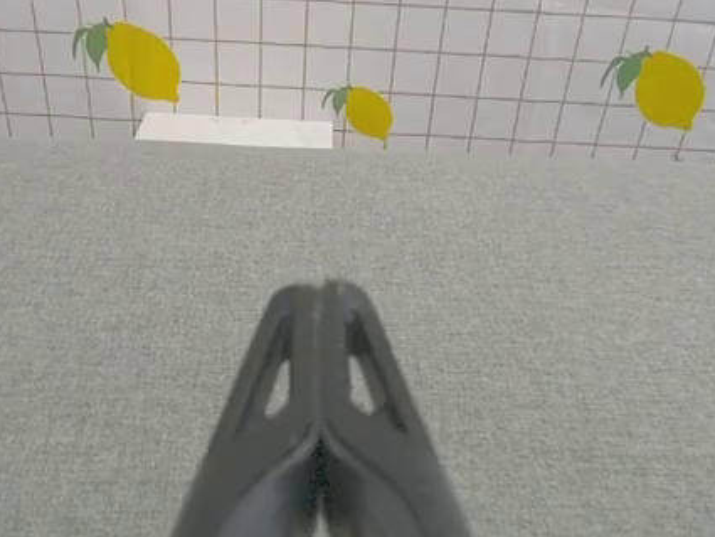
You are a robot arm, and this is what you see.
How far does the camera sit from point (234, 7) in centimetres? Digits only.
88.2

How far does the camera sit from point (182, 421) in centimetres? Digits only.
26.3

How far does the camera sit from point (46, 527) in centimetres? Digits only.
22.8

